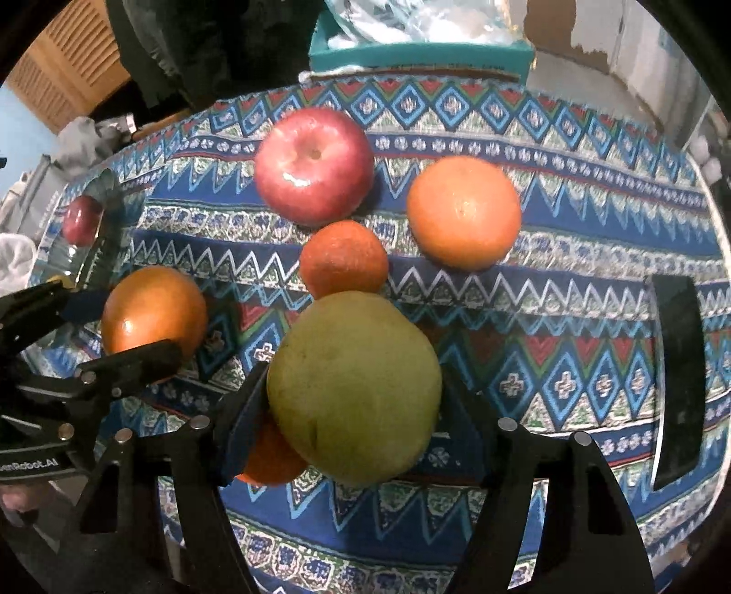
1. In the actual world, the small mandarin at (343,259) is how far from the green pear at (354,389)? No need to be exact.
~7 cm
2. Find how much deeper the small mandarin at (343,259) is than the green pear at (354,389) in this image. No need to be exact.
~5 cm
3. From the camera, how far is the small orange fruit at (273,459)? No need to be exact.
~10 cm
